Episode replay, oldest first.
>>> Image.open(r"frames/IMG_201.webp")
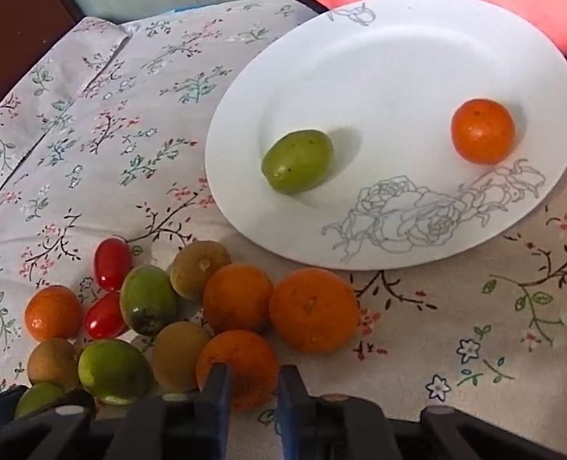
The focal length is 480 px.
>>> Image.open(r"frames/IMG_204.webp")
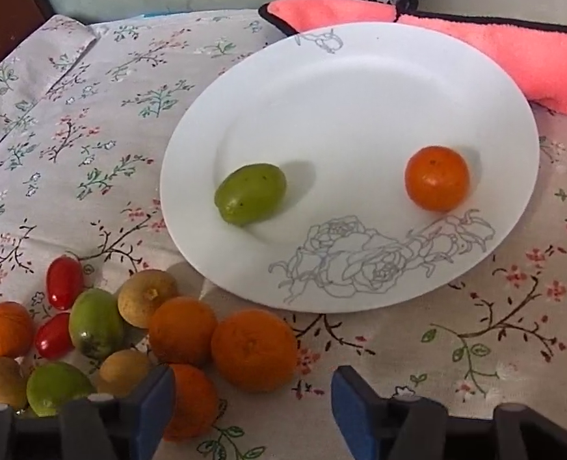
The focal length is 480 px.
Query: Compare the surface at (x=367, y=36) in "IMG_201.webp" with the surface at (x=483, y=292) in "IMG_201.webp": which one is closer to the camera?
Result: the surface at (x=483, y=292) in "IMG_201.webp"
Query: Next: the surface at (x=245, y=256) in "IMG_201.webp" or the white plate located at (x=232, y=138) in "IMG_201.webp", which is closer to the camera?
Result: the surface at (x=245, y=256) in "IMG_201.webp"
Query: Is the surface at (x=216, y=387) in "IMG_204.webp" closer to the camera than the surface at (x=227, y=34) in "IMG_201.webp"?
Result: yes
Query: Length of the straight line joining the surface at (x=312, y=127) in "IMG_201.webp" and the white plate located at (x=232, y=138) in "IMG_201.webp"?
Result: roughly 0.05m
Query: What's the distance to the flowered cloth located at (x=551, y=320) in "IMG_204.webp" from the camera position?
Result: roughly 0.18m
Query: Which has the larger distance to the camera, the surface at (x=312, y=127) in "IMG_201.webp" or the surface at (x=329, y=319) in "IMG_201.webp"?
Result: the surface at (x=312, y=127) in "IMG_201.webp"
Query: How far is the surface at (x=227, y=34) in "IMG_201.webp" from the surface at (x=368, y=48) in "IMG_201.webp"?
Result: roughly 0.16m
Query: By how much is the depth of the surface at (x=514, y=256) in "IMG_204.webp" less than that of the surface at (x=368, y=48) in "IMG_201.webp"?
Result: 0.08m
